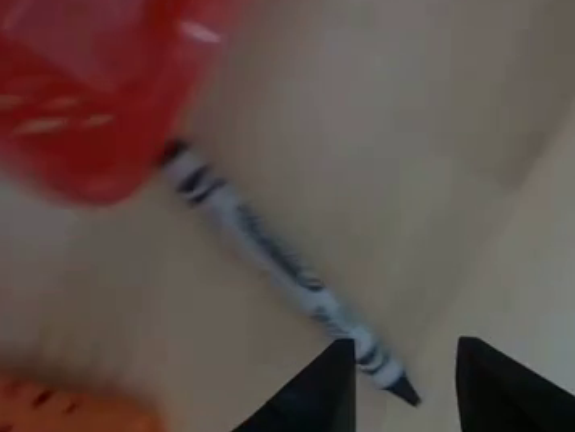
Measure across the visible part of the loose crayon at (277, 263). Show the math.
Real span: about 9.3 cm
Endpoints: (164, 150), (418, 404)
Apparent span = sqrt((418 - 164)^2 + (404 - 150)^2) = 359 px
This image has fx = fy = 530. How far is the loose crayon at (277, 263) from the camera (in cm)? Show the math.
Depth = focal length * real span / apparent span = 530 * 9.3 / 359 = 13.7 cm
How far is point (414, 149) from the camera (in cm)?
13.4
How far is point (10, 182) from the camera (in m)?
0.12
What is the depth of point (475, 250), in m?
0.14
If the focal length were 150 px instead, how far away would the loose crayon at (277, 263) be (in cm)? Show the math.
Depth = focal length * real span / apparent span = 150 * 9.3 / 359 = 3.9 cm
